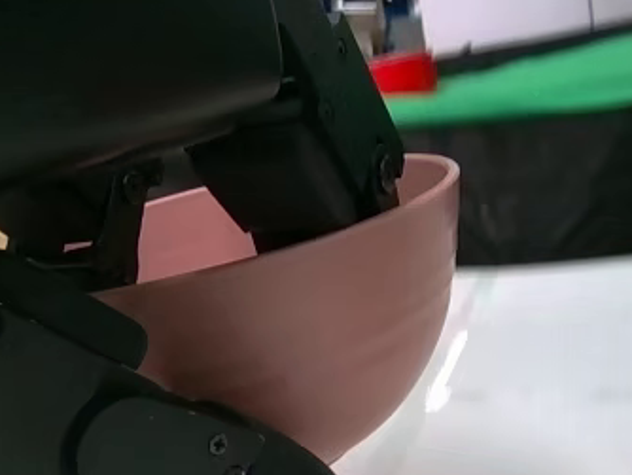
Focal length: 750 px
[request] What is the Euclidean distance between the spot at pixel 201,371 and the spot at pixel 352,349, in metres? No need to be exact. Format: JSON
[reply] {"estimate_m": 0.03}
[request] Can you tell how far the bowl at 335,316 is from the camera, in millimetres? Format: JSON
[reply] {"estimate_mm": 124}
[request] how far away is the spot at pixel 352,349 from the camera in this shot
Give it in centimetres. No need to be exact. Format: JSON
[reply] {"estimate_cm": 13}
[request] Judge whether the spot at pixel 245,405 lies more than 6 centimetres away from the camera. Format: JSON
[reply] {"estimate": true}
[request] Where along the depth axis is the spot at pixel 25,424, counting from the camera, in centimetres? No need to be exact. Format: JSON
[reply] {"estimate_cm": 9}
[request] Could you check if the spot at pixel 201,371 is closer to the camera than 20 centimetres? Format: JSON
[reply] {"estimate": true}
